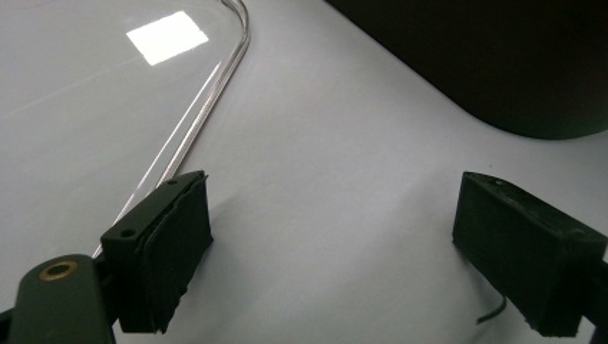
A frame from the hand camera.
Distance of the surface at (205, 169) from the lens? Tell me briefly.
Looks like 4.4 inches.

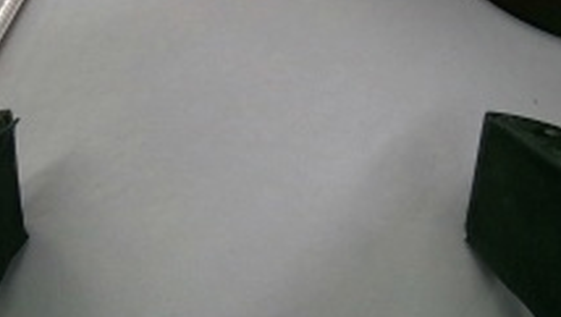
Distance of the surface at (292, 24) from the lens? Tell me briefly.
Looks like 4.7 inches.

